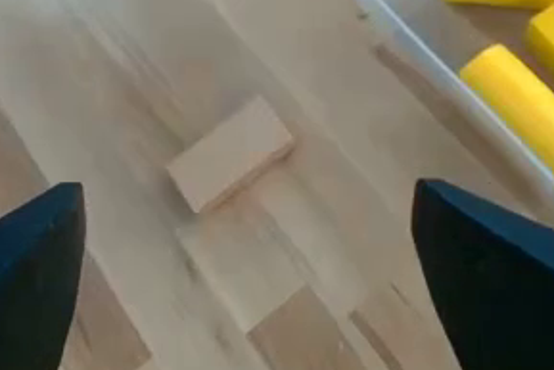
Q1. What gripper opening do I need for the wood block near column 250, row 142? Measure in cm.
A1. About 3.2 centimetres.

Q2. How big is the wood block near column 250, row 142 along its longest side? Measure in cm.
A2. That's around 6.1 centimetres.

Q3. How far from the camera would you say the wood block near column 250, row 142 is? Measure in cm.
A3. The camera is 30.7 centimetres from the wood block near column 250, row 142.

